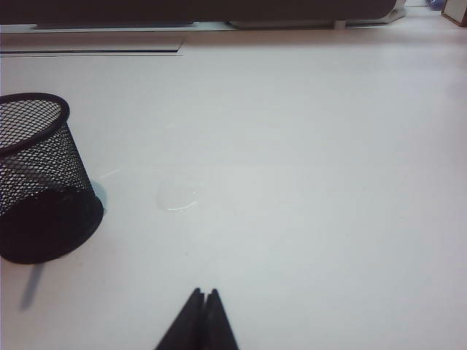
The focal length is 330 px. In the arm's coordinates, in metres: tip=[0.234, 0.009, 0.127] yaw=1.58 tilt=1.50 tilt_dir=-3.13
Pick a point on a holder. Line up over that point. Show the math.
Holder: pixel (40, 182)
Spot straight below the gripper: below the picture
Error right in the picture ≈ -0.132 m
Error up in the picture ≈ 0.125 m
Picture right, in the arm's axes = (cos(yaw), sin(yaw)) = (cos(1.58), sin(1.58)) = (-0.009, 1.000)
Picture up, in the arm's axes = (-sin(yaw), cos(yaw)) = (-1.000, -0.009)
Move = error right × picture right + error up × picture up = -0.132 × (-0.009, 1.000) + 0.125 × (-1.000, -0.009) = (-0.124, -0.133) m
Target = tip + move = (0.234, 0.009) + (-0.124, -0.133) = (0.110, -0.124) m
Distance to move = √((-0.124)² + (-0.133)²) = 0.182 m
Lined up to begin with (within 0.02 m)? 0.182 ≥ 0.02, so no
